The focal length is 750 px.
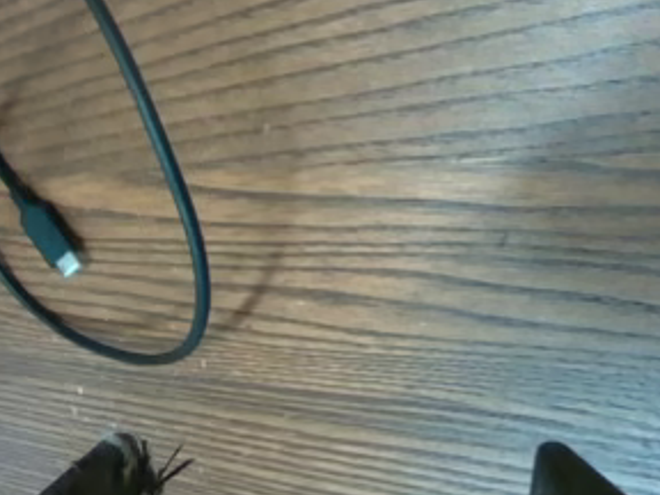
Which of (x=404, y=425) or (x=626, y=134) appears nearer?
(x=626, y=134)

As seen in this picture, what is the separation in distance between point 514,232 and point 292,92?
78 millimetres

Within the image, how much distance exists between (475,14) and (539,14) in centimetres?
1.7

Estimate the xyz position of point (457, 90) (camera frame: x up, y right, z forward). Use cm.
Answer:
(4.3, 3.5, 20.0)

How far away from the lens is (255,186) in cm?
23.7

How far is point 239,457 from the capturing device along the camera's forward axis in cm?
26.7

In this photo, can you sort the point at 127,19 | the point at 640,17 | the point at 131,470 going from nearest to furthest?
the point at 131,470 → the point at 640,17 → the point at 127,19

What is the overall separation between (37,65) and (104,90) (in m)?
0.03

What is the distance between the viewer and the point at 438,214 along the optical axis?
211 millimetres

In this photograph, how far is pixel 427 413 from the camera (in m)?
0.23

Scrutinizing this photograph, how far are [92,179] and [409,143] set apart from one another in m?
0.12

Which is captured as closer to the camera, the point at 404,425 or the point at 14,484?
the point at 404,425

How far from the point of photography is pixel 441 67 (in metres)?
0.20

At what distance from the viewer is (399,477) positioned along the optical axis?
0.24m

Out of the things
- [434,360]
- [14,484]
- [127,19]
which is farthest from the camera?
[14,484]

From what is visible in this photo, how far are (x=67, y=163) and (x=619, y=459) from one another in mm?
207

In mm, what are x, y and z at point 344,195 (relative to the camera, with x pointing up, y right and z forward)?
(16, 5, 223)

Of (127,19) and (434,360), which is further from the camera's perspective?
(127,19)

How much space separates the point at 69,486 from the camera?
7.9cm

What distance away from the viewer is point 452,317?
8.53 inches

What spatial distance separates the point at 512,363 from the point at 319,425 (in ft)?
0.23

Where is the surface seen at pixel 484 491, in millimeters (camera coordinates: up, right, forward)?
(-73, 47, 226)

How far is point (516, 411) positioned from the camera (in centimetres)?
21.5
